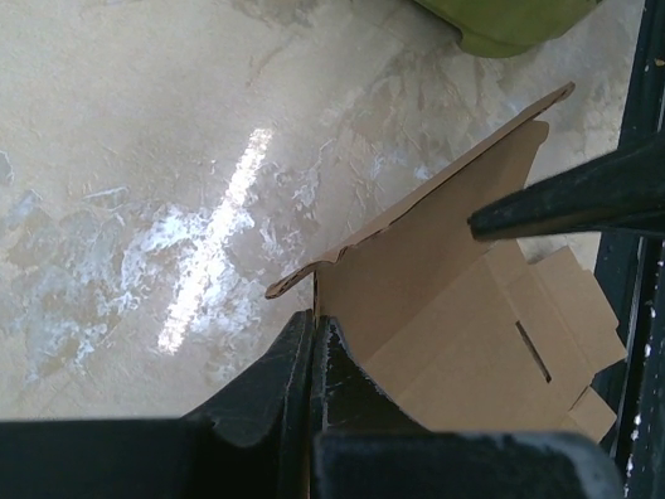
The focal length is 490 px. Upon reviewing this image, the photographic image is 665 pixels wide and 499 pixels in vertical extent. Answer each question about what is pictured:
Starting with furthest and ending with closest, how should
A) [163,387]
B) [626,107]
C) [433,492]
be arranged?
[626,107] > [163,387] > [433,492]

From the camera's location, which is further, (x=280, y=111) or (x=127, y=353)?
(x=280, y=111)

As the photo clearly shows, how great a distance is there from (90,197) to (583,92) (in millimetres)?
315

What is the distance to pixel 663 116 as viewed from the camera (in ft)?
1.103

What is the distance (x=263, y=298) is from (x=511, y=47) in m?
0.218

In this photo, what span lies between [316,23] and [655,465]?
1.070ft

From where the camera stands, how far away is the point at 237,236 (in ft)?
0.854

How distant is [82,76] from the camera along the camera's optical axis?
0.263 metres

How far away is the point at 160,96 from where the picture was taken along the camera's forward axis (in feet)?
0.883

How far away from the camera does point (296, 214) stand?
0.883 ft

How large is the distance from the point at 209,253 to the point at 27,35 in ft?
0.505

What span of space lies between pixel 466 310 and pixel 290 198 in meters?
0.112

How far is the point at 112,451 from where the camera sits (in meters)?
0.032

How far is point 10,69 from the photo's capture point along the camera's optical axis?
25.7cm

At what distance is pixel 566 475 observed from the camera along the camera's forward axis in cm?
3.1

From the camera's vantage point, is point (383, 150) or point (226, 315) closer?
point (226, 315)

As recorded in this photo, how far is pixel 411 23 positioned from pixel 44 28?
0.701 feet

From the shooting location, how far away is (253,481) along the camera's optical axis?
4.8cm

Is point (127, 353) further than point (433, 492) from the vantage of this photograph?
Yes

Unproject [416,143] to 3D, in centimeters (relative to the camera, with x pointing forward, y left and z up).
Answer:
(29.3, -5.0, 6.4)

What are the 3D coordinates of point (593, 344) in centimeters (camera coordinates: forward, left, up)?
(26.2, -14.2, -5.2)

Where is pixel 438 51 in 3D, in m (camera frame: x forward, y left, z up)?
(0.312, -0.068, 0.128)

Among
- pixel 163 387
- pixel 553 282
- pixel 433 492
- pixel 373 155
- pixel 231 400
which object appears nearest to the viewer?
pixel 433 492
